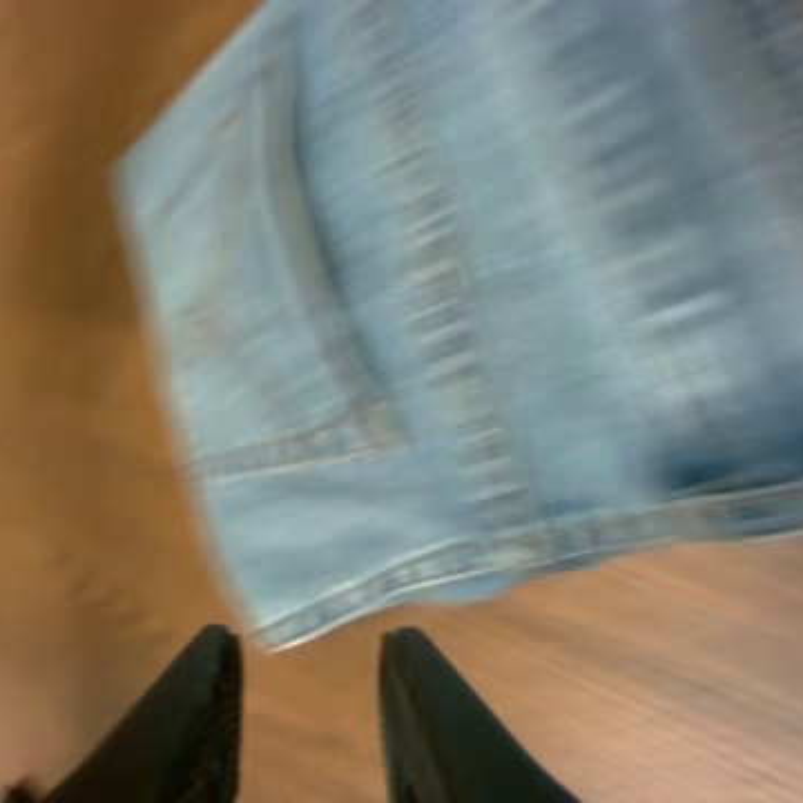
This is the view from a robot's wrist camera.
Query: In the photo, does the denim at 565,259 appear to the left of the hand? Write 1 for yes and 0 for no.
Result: 0
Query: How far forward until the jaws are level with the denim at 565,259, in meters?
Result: 0.090
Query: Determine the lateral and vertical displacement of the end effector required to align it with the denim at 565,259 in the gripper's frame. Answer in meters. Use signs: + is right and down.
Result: 0.058, -0.032
